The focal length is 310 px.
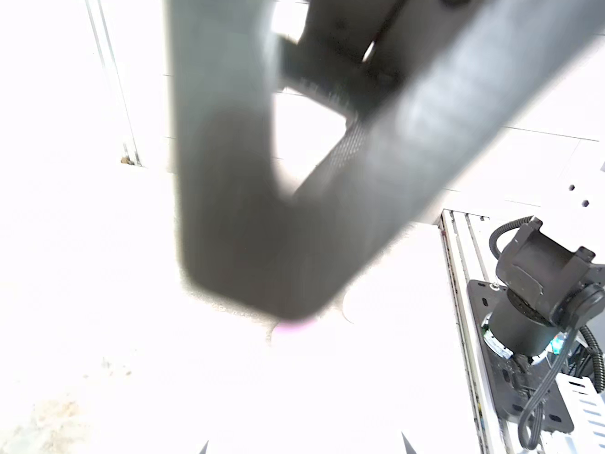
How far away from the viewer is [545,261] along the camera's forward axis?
292 mm

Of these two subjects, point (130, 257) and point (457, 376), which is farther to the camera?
point (130, 257)

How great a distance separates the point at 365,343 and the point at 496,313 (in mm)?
159

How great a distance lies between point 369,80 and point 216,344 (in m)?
0.319

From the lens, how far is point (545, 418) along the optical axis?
29.3cm

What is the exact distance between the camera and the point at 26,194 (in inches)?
22.02

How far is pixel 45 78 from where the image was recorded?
0.564 metres

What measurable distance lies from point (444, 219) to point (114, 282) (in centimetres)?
57.6

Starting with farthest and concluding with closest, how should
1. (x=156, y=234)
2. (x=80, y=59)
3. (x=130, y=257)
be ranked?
(x=80, y=59) > (x=156, y=234) > (x=130, y=257)

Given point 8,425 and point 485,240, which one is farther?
point 485,240

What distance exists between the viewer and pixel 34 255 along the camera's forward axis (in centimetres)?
45.3

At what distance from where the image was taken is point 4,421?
0.894ft

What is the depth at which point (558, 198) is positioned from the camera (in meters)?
0.283

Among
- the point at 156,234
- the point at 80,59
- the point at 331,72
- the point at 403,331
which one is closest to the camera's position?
the point at 331,72

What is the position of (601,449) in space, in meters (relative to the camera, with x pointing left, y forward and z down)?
(-0.292, 0.280, 0.202)

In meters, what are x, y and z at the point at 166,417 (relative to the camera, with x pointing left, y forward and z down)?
(0.130, 0.285, 0.171)

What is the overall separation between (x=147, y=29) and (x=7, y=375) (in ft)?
1.932

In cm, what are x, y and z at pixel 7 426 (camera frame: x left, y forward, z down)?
(26.9, 27.0, 17.0)

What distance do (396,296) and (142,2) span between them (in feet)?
2.186

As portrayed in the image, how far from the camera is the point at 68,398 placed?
0.293 metres

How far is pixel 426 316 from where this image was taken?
1.342ft

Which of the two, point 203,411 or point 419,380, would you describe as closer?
point 203,411

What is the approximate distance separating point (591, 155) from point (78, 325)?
1.797ft
